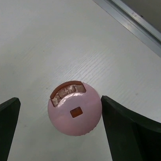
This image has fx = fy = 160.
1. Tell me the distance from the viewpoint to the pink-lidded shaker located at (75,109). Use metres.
Approx. 0.130 metres
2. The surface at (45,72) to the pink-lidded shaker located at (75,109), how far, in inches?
Approx. 5.4 inches
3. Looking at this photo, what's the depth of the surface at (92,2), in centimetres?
Approx. 26.9 centimetres
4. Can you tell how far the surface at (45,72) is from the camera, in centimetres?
Approx. 25.0 centimetres
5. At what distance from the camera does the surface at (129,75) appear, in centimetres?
Approx. 24.6 centimetres
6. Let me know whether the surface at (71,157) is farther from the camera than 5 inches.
Yes
